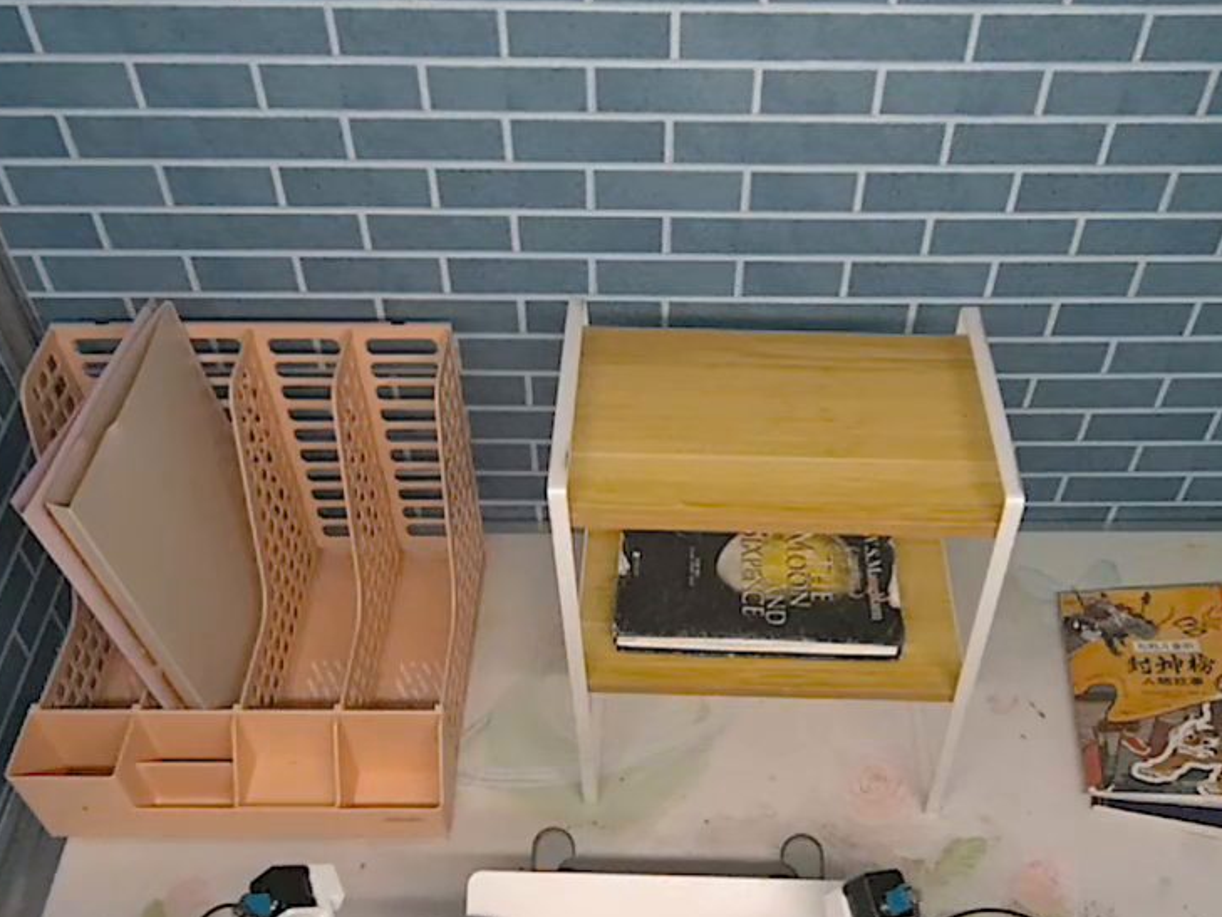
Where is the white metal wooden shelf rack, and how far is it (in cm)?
(657, 430), 83.6 cm
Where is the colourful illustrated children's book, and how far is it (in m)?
(1177, 696), 1.086 m
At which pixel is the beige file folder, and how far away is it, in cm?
(161, 517), 101.2 cm
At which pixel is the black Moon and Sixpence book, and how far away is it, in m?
(760, 595), 0.941 m
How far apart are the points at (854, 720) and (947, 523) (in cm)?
34.5
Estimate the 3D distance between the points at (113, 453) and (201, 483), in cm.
16.4
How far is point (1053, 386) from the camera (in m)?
1.139
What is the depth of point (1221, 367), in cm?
112.5
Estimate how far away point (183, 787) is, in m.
0.987
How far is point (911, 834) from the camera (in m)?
1.021
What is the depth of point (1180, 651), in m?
1.114
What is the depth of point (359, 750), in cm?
101.3
